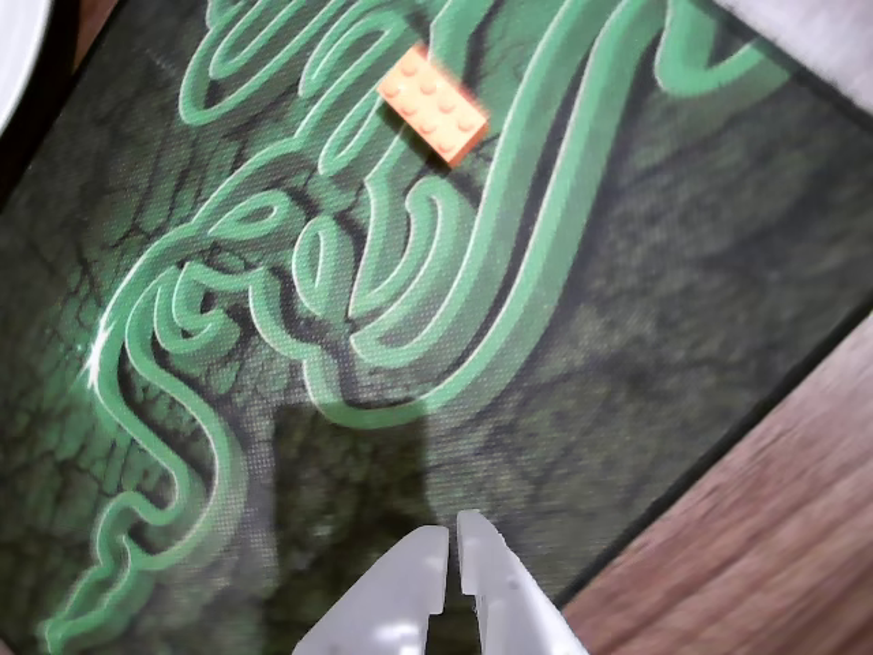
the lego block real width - 20 millimeters
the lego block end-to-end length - 36 millimeters
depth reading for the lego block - 150 millimeters
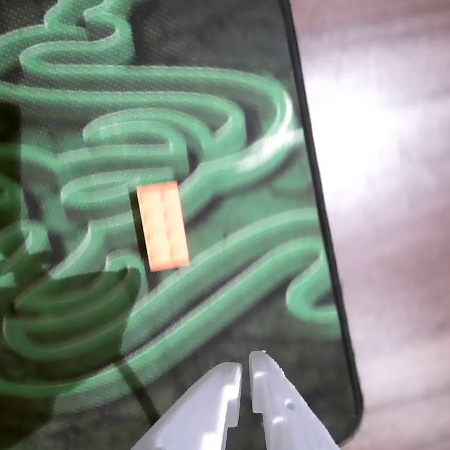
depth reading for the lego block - 145 millimeters
